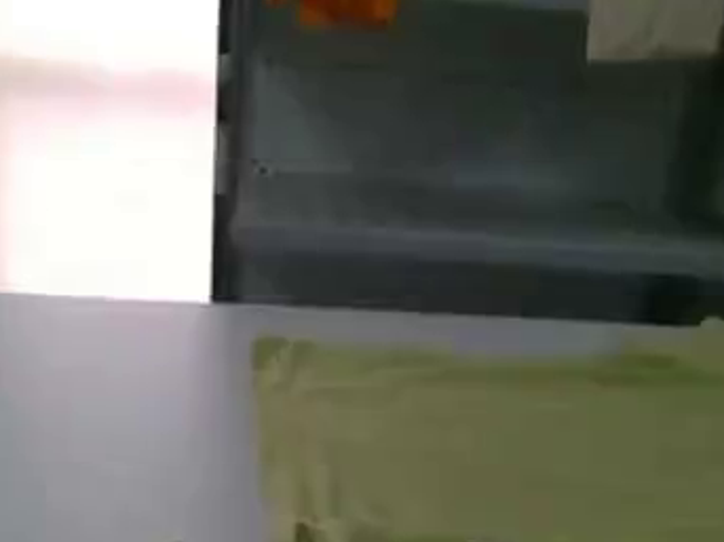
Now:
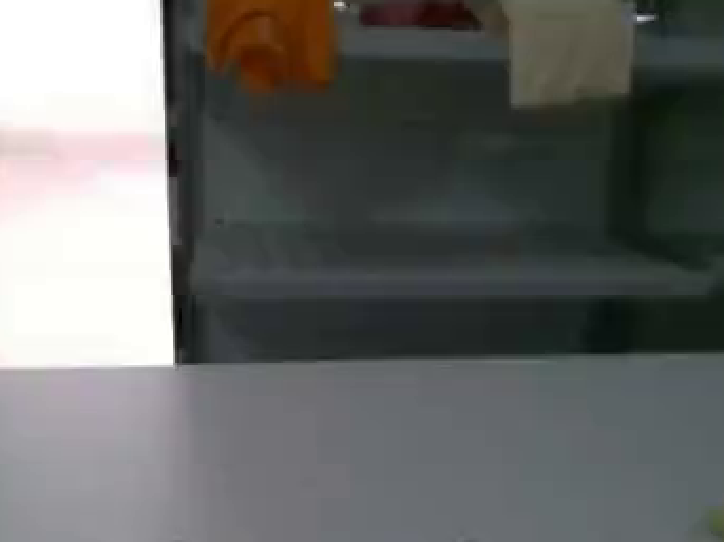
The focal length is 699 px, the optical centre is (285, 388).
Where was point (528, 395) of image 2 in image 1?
[594, 363]
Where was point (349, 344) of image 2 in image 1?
[386, 308]
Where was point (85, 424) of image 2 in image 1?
[116, 358]
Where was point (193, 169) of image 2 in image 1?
[241, 117]
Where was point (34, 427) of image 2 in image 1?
[62, 356]
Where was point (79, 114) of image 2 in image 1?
[124, 49]
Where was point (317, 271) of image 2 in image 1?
[362, 226]
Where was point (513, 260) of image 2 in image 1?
[569, 230]
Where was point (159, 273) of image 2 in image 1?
[196, 221]
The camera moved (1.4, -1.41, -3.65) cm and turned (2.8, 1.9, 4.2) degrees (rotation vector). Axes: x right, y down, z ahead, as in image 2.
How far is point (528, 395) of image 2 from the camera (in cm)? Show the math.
Match in image 1: (594, 363)
Lens distortion: small
Corrected for the turn = (594, 363) rotated by (-2.8, -1.9, -4.2) degrees = (565, 376)
Parallax in x = 565 − 528 = 37 px
Pixels from centre = 565 − 285 = 280 px
Depth = (focal length × move right − pixels from centre × move ahead) / parallax = (699 × 1.4 − 280 × (-3.65)) / 37 = (978.6 − (-1022)) / 37 = 2000.6 / 37 = 54.1 cm
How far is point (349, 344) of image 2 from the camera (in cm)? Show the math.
Match in image 1: (386, 308)
Lens distortion: small
Corrected for the turn = (386, 308) rotated by (-2.8, -1.9, -4.2) degrees = (357, 336)
Parallax in x = 357 − 349 = 8 px, too small to triangulate
Estimated depth ≈ 151.1 cm
